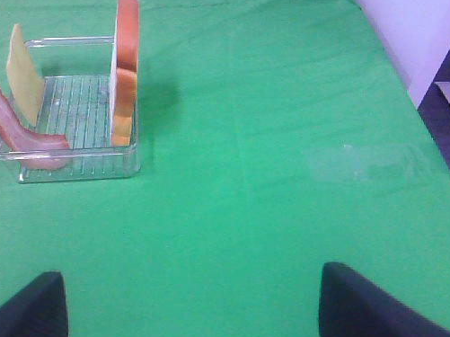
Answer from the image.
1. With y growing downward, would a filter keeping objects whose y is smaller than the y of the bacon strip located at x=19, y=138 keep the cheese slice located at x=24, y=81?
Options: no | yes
yes
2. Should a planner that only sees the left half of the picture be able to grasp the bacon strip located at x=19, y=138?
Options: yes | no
yes
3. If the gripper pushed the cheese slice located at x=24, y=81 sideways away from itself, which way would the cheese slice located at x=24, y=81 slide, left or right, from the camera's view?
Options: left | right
left
